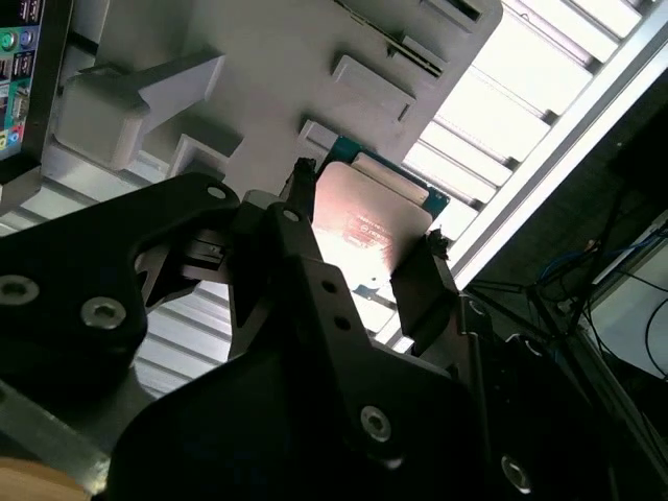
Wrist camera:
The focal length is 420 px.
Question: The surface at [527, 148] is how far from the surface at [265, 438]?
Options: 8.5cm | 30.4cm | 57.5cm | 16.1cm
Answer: 30.4cm

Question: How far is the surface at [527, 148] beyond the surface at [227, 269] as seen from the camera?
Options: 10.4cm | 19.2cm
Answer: 19.2cm

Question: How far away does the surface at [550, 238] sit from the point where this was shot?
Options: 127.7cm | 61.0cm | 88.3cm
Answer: 127.7cm

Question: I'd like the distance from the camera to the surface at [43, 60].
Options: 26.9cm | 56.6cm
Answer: 26.9cm

